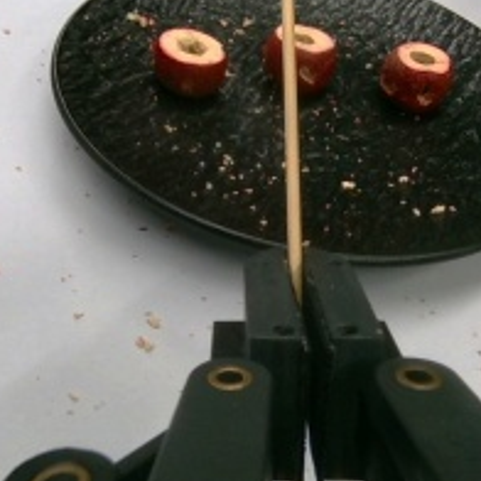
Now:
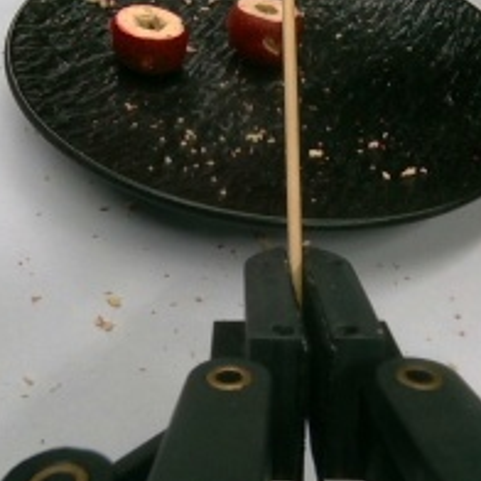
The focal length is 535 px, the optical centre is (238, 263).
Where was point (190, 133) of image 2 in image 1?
[228, 159]
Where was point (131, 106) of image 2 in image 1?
[171, 129]
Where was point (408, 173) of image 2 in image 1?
[437, 210]
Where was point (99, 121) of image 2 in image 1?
[141, 143]
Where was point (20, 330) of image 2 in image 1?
[64, 346]
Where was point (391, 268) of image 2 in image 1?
[417, 302]
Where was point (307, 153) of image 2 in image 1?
[340, 184]
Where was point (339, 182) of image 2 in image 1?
[372, 217]
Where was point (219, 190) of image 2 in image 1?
[259, 219]
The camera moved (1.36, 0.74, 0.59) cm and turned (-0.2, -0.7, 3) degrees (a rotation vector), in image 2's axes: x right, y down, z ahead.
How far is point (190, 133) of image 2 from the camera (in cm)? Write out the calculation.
Same point in image 1: (228, 159)
Lens distortion: small
Corrected for the turn = (228, 159) rotated by (0.2, 0.7, -3) degrees = (229, 158)
Shift in x = 229 - 190 = 39 px
Pixels from centre = 229 - 238 = -9 px
Depth = (focal length × move right - pixels from centre × move ahead) / shift = (535 × 1.36 - (-9) × 0.59) / 39 = (727.6 - (-5.31)) / 39 = 732.91 / 39 = 18.8 cm
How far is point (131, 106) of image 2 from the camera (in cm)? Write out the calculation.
Same point in image 1: (171, 129)
Lens distortion: small
Corrected for the turn = (171, 129) rotated by (0.2, 0.7, -3) degrees = (171, 131)
Shift in x = 171 - 131 = 40 px
Pixels from centre = 171 - 238 = -67 px
Depth = (focal length × move right - pixels from centre × move ahead) / shift = (535 × 1.36 - (-67) × 0.59) / 40 = (727.6 - (-39.53)) / 40 = 767.13 / 40 = 19.2 cm
